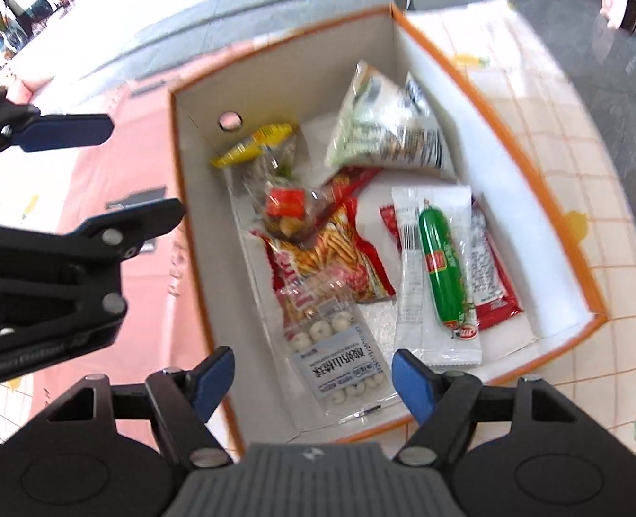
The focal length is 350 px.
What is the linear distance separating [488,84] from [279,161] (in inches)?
10.02

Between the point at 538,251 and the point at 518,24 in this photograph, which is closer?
the point at 538,251

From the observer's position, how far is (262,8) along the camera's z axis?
1146 mm

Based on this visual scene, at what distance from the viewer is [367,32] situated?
0.890 ft

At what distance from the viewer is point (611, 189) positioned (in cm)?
27.1

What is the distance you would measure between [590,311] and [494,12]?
0.480 meters

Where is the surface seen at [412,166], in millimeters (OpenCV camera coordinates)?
(81, -79, 289)

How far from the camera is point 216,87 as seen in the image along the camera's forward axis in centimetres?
27.8

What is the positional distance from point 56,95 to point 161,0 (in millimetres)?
772

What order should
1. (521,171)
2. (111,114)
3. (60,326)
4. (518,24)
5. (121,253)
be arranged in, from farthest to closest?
(111,114)
(518,24)
(521,171)
(121,253)
(60,326)

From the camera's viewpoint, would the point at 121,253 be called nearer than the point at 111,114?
Yes

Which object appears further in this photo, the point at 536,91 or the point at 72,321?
the point at 536,91

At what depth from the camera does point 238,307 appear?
25.5 cm

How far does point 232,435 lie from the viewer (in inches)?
6.37

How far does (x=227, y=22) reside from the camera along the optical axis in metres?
1.161

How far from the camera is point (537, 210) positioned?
0.187 metres

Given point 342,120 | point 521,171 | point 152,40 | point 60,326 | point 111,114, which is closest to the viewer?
point 60,326

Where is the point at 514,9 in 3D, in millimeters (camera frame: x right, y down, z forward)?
(313, -400, 396)

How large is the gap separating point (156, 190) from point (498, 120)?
0.355 meters

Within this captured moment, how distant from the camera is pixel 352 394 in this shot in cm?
25.2

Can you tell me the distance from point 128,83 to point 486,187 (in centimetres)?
55.6

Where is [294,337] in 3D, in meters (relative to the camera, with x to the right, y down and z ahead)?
(-0.017, 0.058, 0.255)

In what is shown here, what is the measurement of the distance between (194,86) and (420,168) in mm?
207
